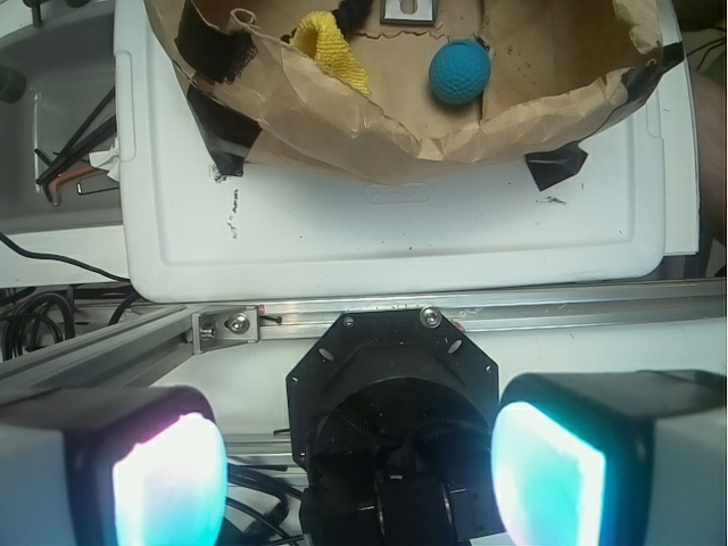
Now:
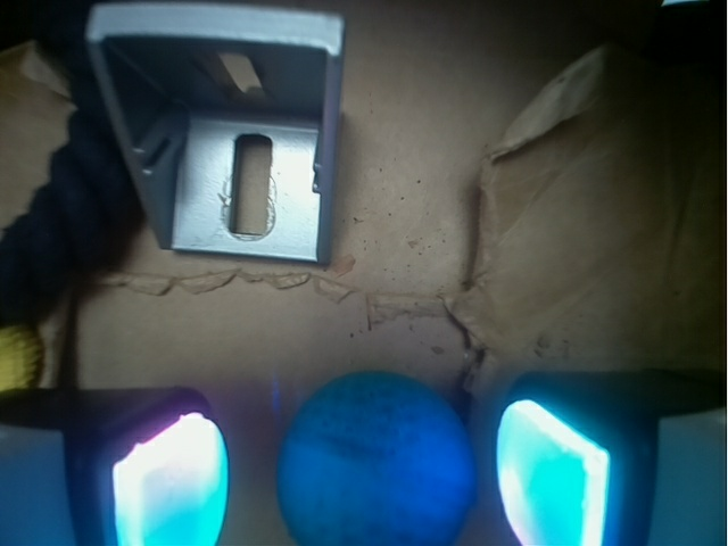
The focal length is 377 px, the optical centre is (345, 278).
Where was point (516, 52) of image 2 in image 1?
out of view
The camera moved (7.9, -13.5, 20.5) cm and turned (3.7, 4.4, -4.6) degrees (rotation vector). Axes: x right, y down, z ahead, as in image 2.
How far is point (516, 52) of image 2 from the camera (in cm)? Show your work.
In image 1: out of view, so can't triangulate
Depth ≈ 9.5 cm
